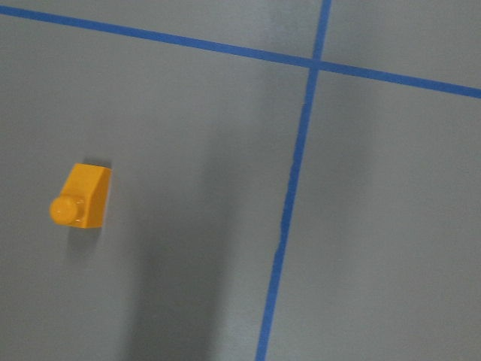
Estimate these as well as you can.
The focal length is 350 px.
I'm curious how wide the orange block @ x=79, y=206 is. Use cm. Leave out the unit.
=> 4.5
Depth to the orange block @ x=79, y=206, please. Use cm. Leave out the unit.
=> 32.7
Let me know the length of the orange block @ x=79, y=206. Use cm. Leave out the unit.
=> 6.6
